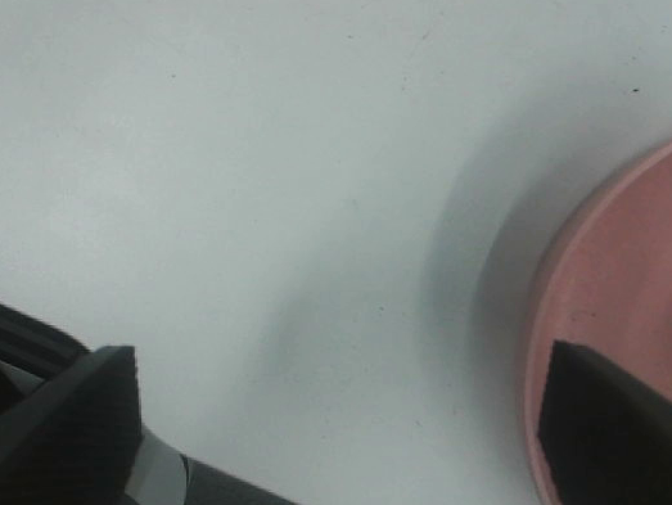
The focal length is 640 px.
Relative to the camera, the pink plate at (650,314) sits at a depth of 26.3 cm.
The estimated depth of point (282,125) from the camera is 25.0 cm.
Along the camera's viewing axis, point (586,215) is 25.5 cm out.
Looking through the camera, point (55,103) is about 24.0 cm away.
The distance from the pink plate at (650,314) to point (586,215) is 4.9 cm.
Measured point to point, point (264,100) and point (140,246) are 7.4 cm apart.
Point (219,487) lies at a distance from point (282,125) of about 14.3 cm.
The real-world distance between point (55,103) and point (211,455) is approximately 14.7 cm.
